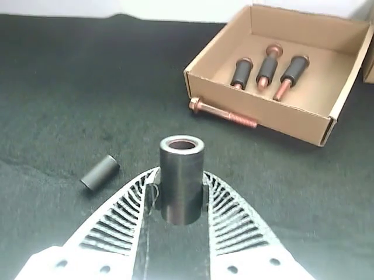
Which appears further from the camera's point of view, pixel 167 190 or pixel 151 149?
pixel 151 149

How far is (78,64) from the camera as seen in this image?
0.425 meters

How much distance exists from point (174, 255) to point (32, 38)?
501mm

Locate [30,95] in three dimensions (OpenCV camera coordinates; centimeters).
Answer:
(-23.1, -6.1, 39.6)

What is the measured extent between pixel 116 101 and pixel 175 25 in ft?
0.591

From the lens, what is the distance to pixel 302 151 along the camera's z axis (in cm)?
26.1

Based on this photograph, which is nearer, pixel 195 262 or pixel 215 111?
pixel 195 262

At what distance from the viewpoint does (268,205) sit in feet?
0.764

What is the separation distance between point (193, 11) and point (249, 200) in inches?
12.36

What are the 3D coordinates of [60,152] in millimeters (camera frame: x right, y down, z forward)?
(-150, 19, 320)

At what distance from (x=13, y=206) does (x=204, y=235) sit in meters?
0.209

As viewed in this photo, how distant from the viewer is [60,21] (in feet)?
1.748

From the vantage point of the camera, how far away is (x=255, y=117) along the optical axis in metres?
0.282

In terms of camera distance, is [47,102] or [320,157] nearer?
[320,157]

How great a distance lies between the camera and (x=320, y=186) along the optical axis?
0.772ft

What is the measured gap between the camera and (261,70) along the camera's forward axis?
0.314 meters

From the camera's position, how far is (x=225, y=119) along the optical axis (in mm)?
302
